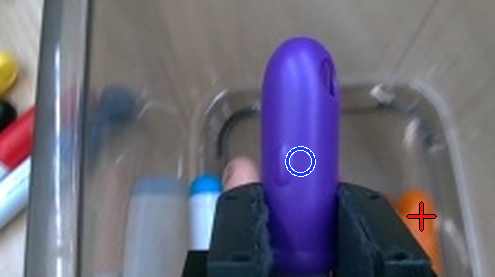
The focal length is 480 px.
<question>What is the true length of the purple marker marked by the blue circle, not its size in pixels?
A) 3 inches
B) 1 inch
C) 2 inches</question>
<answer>C</answer>
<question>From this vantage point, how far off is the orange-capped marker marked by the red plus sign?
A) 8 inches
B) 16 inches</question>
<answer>A</answer>
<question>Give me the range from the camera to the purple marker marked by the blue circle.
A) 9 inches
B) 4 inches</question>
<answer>B</answer>
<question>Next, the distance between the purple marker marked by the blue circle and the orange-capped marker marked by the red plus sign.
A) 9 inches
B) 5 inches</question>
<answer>B</answer>
